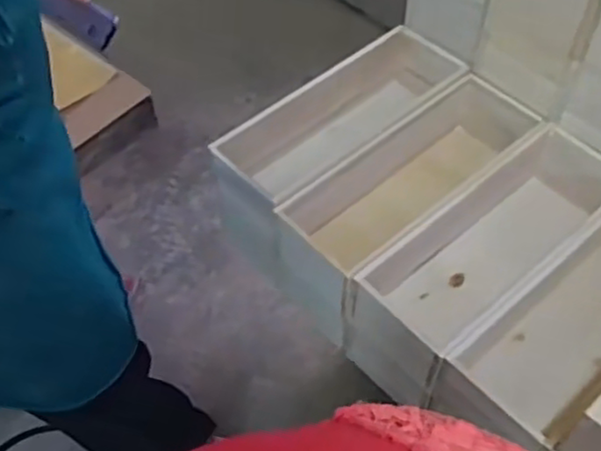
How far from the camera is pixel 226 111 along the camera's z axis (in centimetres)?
171.0

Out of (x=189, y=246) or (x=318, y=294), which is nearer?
(x=318, y=294)

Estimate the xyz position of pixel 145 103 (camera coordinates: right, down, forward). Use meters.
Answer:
(-0.388, -0.304, 1.738)

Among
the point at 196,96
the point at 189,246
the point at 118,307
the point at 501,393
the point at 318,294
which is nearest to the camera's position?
the point at 501,393

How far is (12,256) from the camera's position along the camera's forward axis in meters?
0.830

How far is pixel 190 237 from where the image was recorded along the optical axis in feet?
5.205

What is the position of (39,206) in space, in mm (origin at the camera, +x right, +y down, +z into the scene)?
(-297, -21, 782)

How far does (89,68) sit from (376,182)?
0.949 m

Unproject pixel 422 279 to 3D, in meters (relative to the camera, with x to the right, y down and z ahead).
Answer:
(0.145, 0.065, 0.826)

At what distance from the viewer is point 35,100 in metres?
0.709

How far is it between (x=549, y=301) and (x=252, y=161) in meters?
0.404

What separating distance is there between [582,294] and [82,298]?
62.7 cm

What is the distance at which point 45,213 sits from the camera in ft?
2.631

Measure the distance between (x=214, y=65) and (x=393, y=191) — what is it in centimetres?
105.6

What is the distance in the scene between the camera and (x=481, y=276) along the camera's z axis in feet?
2.784

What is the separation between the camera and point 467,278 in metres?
0.842

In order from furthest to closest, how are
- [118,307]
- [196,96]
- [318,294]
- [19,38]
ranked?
[196,96]
[118,307]
[318,294]
[19,38]

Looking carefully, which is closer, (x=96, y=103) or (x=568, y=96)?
(x=568, y=96)

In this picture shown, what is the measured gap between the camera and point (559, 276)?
84.6 centimetres

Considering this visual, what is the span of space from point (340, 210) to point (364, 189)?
4.5 centimetres

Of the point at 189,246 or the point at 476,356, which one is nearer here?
the point at 476,356

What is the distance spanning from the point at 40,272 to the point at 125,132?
0.915 metres

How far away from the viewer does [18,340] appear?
93.9 centimetres
